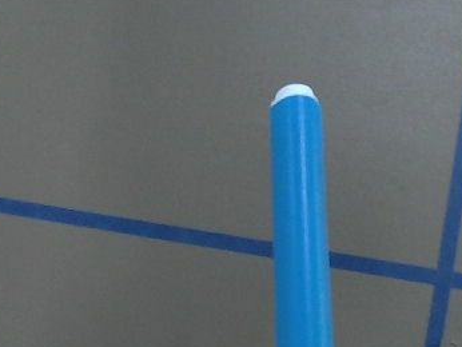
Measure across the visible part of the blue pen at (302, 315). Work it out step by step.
Physical size: about 1.4 cm
Opposite edges: (276, 316), (330, 314)
Apparent size = sqrt((330 - 276)^2 + (316 - 314)^2) = 54 px
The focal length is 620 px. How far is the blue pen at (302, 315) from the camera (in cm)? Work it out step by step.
Distance = focal length * physical size / apparent size = 620 * 1.4 / 54 = 16.1 cm
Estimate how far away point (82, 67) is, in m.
0.404
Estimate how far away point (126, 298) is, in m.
0.379
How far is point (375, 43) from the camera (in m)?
0.401
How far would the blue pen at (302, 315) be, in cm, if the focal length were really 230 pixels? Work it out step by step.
Distance = focal length * physical size / apparent size = 230 * 1.4 / 54 = 6.0 cm
